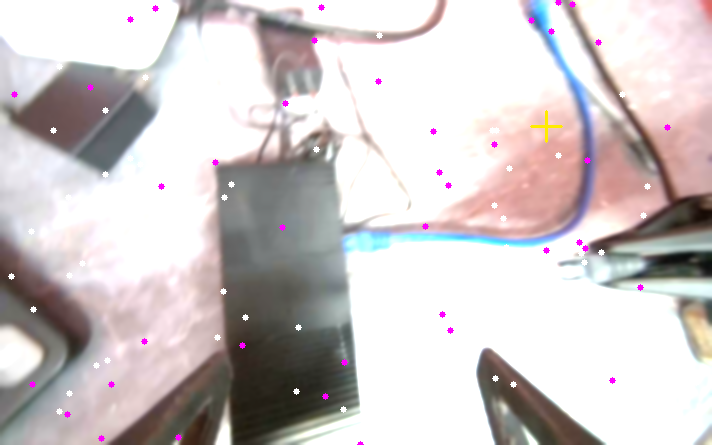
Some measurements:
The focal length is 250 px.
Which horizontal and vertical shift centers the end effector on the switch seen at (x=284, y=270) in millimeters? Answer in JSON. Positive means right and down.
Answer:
{"right_mm": -36, "down_mm": -4}
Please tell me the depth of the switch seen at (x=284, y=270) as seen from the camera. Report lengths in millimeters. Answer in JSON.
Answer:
{"estimate_mm": 136}
